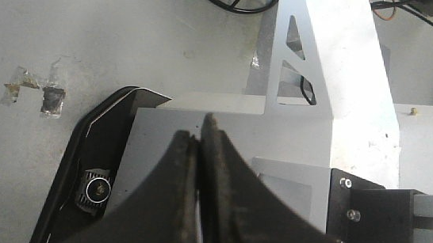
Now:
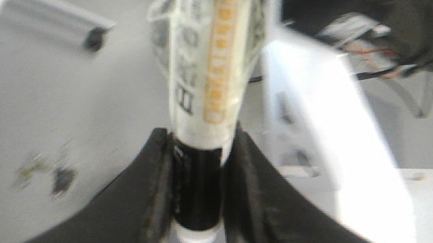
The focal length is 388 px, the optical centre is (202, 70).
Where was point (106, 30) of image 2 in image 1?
out of view
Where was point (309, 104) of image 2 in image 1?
[320, 30]
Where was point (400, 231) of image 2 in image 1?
[389, 162]
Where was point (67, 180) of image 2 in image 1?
[56, 98]
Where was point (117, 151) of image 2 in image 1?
[108, 74]
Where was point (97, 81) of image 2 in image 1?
[89, 1]
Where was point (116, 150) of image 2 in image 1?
[107, 73]
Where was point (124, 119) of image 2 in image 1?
[116, 43]
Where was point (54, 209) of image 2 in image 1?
[43, 124]
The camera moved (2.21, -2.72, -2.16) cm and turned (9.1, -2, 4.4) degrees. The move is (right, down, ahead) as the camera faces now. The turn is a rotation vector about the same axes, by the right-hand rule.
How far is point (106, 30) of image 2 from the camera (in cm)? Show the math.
Same point in image 1: out of view, so can't triangulate
Depth ~ 117.8 cm
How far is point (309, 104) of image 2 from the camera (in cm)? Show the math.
Same point in image 1: (320, 30)
Lens distortion: small
Without the rotation = (320, 30) rotated by (-9.1, 2, -4.4) degrees = (333, 82)
Shift in x = 333 - 309 = 24 px
Pixels from centre = 333 - 202 = 131 px
Depth = (focal length * move right - pixels from centre * move ahead) / shift = (388 * 2.21 - 131 * (-2.16)) / 24 = (857.48 - (-282.96)) / 24 = 1140.44 / 24 = 47.5 cm
